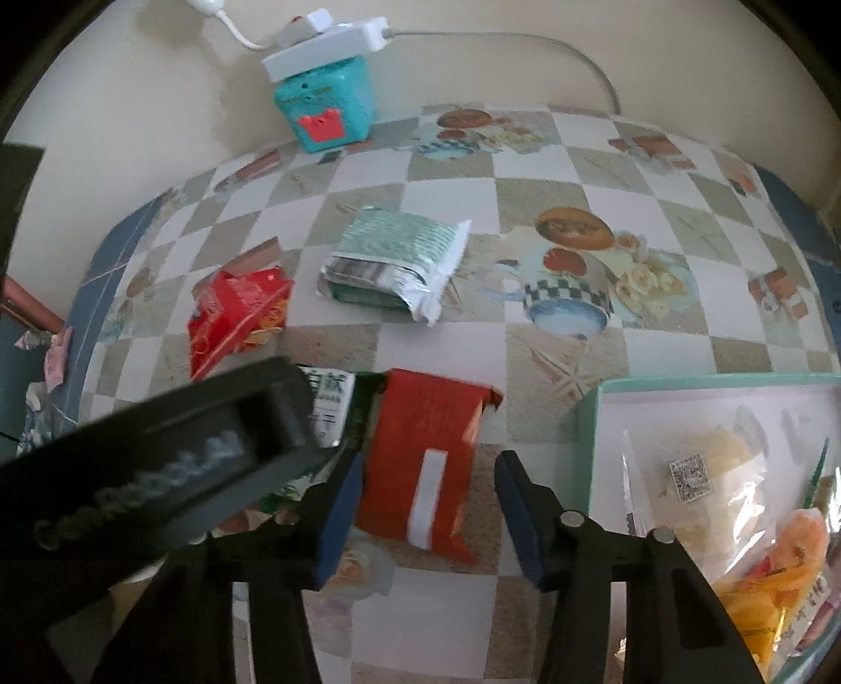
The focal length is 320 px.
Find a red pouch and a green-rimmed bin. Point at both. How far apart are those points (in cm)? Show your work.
Red pouch: pixel (426, 463), depth ≈ 12.0 cm
Green-rimmed bin: pixel (588, 421), depth ≈ 11.7 cm
Gap across the image ≈ 6.7 cm
Depth gap = 12.0 - 11.7 = 0.3 cm
Total distance = √(gap across the image² + depth gap²) = √(6.7² + 0.3²) = 6.7 cm
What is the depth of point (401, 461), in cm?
12.1
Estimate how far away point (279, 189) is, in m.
0.246
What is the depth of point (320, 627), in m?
0.120
